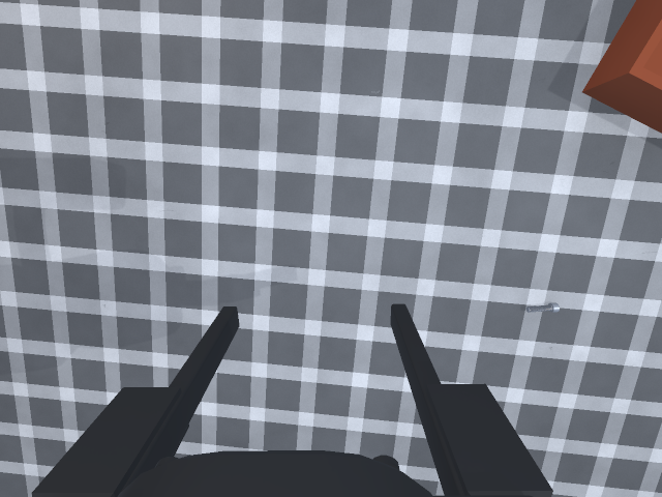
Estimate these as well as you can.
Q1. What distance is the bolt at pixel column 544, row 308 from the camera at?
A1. Approximately 203 millimetres

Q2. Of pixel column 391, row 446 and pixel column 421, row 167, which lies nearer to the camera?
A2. Pixel column 421, row 167

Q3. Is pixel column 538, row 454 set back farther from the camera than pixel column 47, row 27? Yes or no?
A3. Yes

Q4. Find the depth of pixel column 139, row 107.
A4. Approximately 194 millimetres

